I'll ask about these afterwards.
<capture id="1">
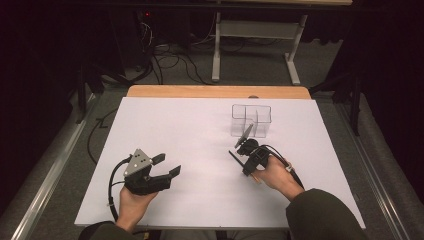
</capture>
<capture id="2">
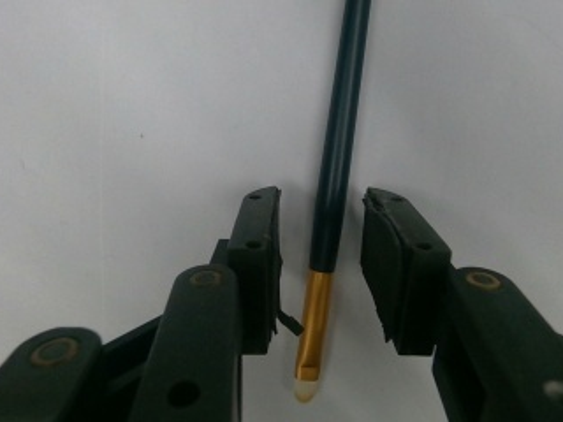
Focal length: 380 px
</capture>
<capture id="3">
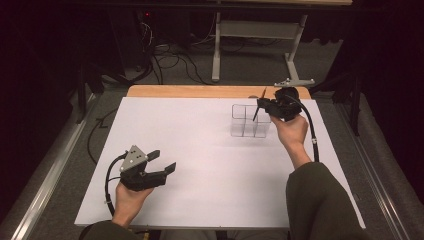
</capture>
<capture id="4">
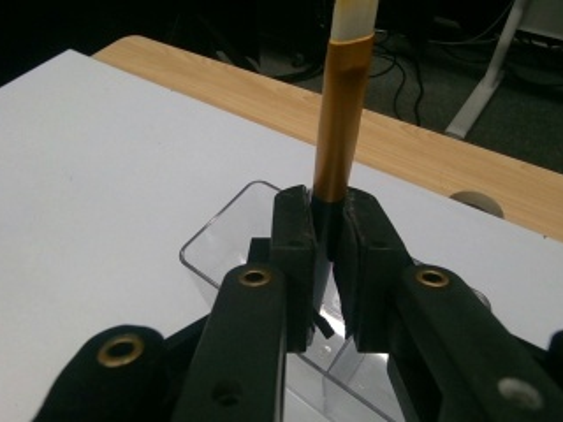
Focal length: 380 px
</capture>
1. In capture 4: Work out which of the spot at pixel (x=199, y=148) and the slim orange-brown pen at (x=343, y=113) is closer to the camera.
the slim orange-brown pen at (x=343, y=113)
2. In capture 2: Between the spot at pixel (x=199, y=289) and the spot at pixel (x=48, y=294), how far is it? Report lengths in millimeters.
approx. 81 millimetres
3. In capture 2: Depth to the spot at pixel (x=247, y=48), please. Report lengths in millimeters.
approx. 104 millimetres
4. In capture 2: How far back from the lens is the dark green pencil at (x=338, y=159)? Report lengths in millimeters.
approx. 106 millimetres
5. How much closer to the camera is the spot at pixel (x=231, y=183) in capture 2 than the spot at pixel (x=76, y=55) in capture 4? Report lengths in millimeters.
401 millimetres
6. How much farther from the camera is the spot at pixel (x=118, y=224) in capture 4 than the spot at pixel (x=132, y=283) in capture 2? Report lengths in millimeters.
210 millimetres
